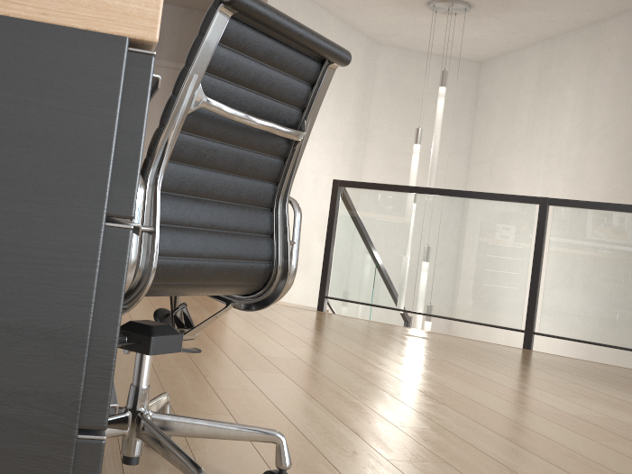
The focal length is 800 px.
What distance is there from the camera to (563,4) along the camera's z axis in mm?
6648

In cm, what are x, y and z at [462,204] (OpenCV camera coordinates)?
(102, -23, 560)

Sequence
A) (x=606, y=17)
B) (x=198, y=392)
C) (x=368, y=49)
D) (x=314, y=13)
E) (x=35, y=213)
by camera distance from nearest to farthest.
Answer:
(x=35, y=213), (x=198, y=392), (x=606, y=17), (x=314, y=13), (x=368, y=49)

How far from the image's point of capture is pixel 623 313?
5.09 meters

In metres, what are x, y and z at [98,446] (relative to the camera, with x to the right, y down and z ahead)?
(-0.15, 0.15, 0.57)

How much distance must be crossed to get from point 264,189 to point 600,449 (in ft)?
5.31

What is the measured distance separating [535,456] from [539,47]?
6.14 meters

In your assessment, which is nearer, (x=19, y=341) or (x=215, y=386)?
(x=19, y=341)

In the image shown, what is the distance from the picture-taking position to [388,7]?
7.26 metres

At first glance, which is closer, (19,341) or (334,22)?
(19,341)

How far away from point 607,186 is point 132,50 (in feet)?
21.6

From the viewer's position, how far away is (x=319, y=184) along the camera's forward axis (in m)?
7.82

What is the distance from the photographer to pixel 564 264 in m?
5.27

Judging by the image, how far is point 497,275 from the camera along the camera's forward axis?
215 inches

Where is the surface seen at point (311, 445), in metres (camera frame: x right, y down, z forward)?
(-0.01, 0.58, 2.24)

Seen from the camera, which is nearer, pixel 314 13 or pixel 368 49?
pixel 314 13

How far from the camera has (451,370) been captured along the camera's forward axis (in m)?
3.96

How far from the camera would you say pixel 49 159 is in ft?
1.77

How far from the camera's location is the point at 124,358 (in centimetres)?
314

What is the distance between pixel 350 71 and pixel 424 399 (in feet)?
18.1

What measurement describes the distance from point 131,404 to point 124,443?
0.08 meters

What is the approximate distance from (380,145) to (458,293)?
3415 mm

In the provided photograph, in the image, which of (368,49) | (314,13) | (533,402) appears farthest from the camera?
(368,49)
